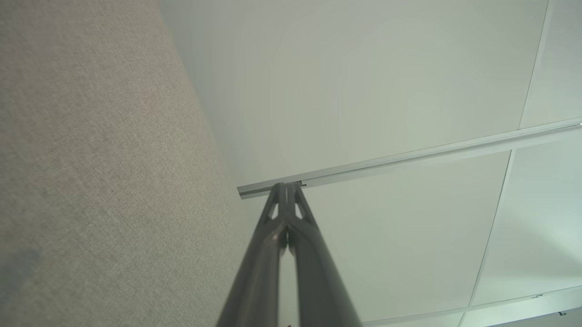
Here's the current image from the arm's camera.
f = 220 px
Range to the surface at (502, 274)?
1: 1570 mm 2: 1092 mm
2
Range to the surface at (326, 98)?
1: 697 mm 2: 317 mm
1
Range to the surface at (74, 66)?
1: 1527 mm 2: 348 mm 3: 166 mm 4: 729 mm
3
